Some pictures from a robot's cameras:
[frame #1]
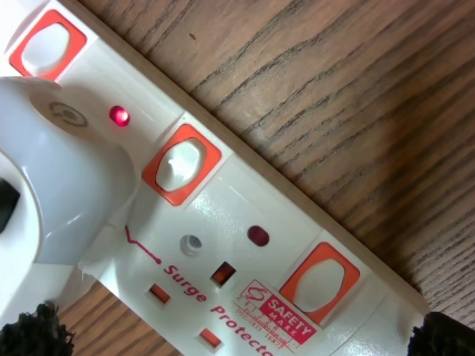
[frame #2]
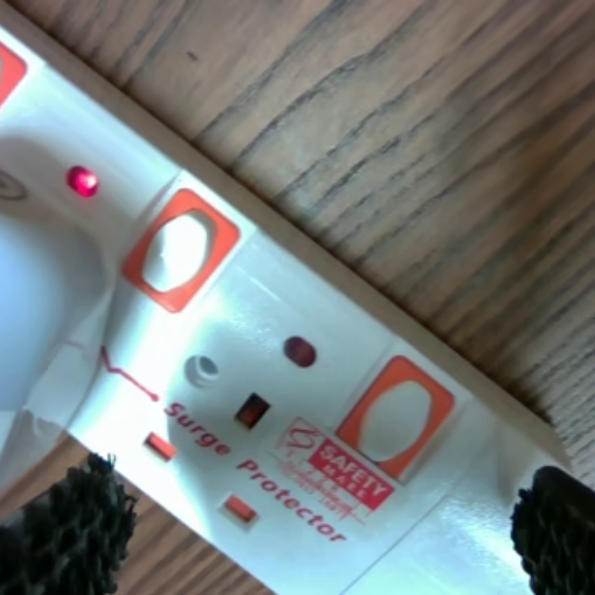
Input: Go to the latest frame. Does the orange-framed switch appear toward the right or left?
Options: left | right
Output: left
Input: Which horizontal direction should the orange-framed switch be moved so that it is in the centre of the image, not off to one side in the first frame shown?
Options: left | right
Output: left
